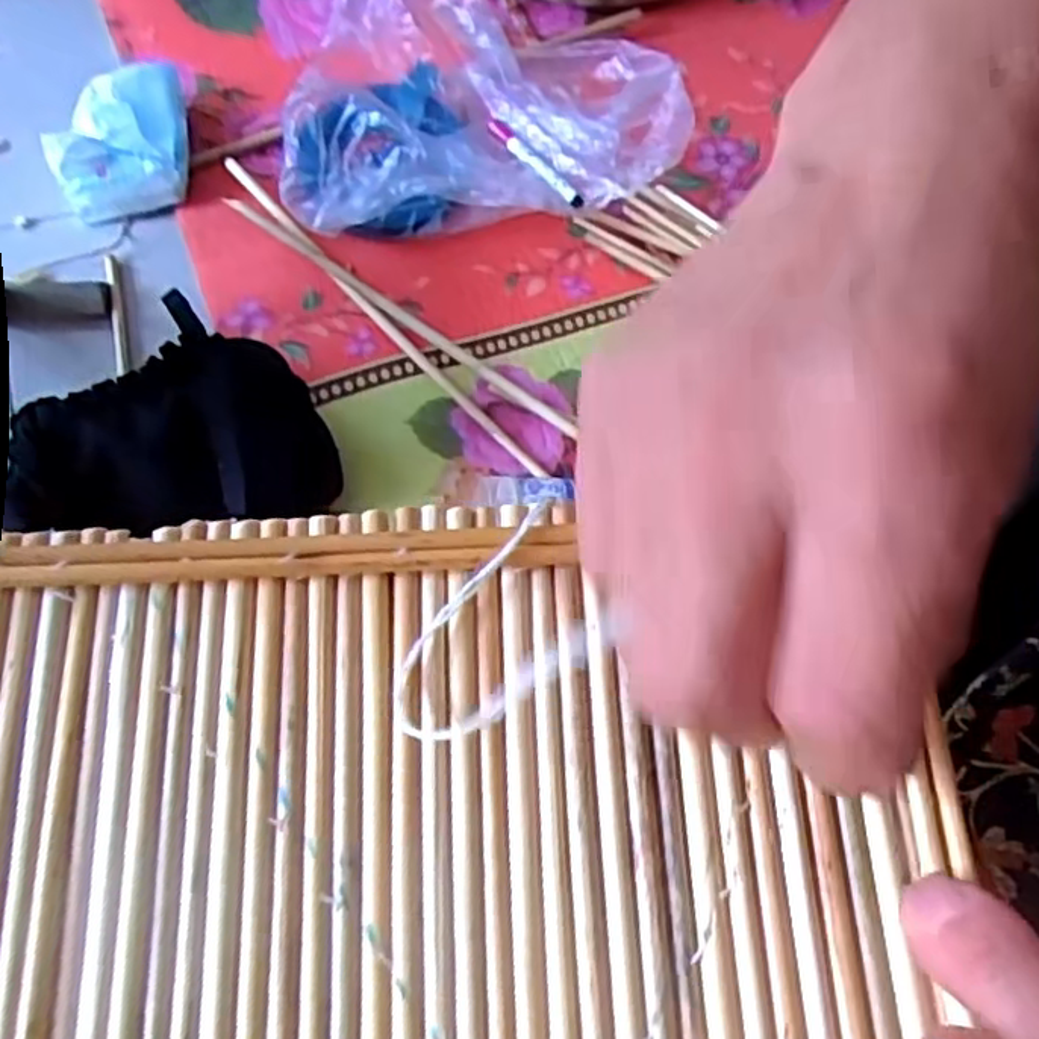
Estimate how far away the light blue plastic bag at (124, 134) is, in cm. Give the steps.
Endpoints: (119, 66), (118, 221)
Real span ≈ 13.2 cm
Apparent span = √((119 - 118)² + (221 - 66)²) = 155 px
Focal length ≈ 940 px
Depth = focal length · real span / apparent span = 940 · 13.2 / 155 = 80.1 cm
